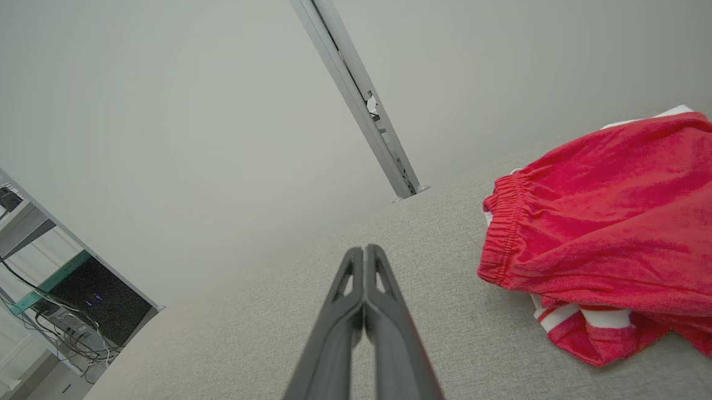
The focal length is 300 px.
Estimate how far the spot at column 474, row 267 lies from the spot at column 372, row 60 in the physical scene. In centimetres, please. Leave out the unit. 53.8
What margin of depth does the spot at column 373, row 210 have over the spot at column 522, row 135 in centimetres? Leave out the unit. 11.6
what is distance between the spot at column 373, row 210 and the spot at column 169, row 226
In centimetres, please. Leave out the unit. 61.5
Tell me the distance between the camera and the spot at column 169, row 226. In centimetres, please. Leave out the unit. 90.1
Which of the two, the spot at column 372, row 60 or the spot at column 474, row 267, is further from the camera? spot at column 372, row 60
Of the two, the spot at column 373, row 51 and the spot at column 474, row 190, which one is farther back? spot at column 373, row 51
How far is the spot at column 522, row 135 located from the spot at column 474, row 190 in centimetres? Leave out the unit. 39.8
